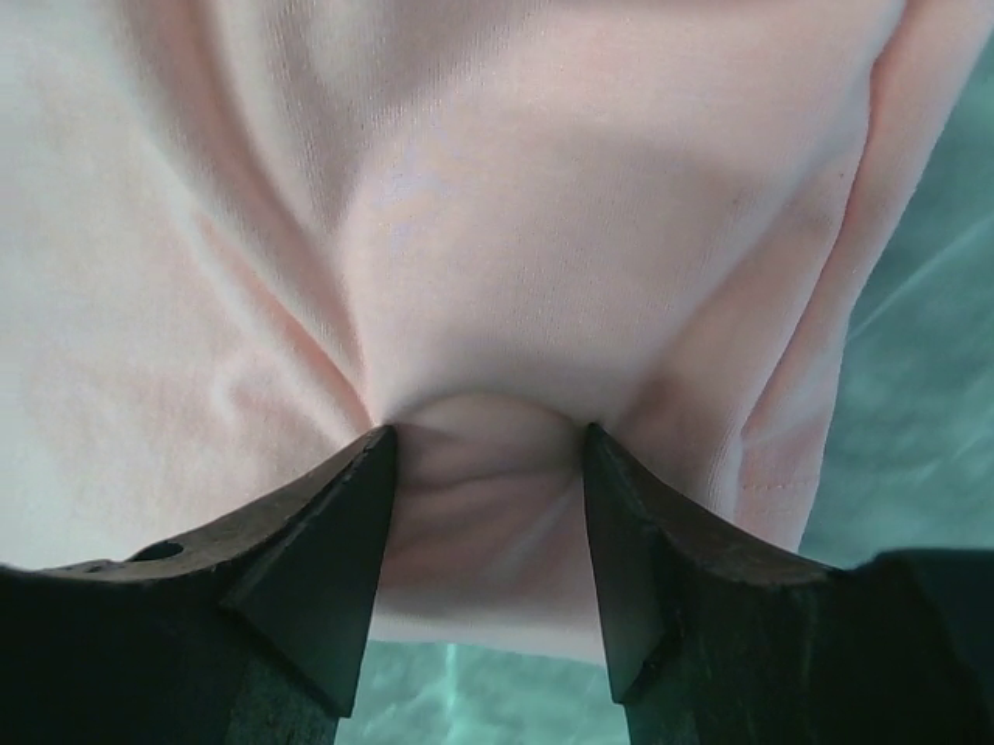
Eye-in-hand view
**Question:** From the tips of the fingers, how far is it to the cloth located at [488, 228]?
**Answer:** 5.2 centimeters.

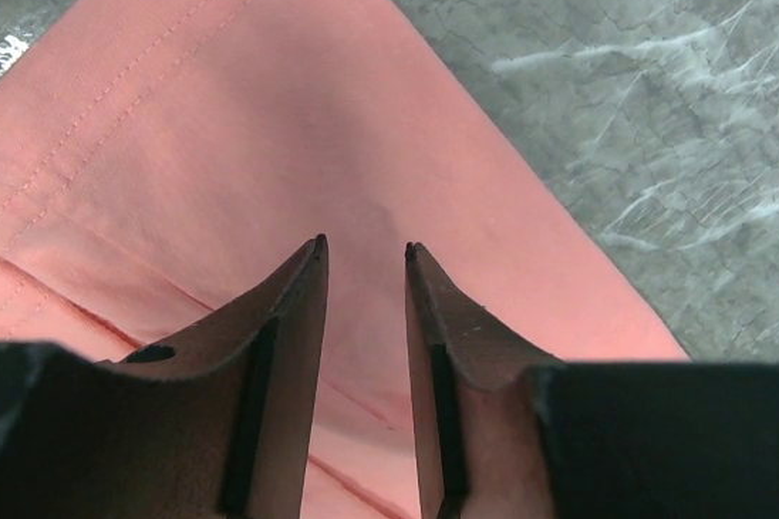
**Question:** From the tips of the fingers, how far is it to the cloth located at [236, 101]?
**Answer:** 5.4 centimeters.

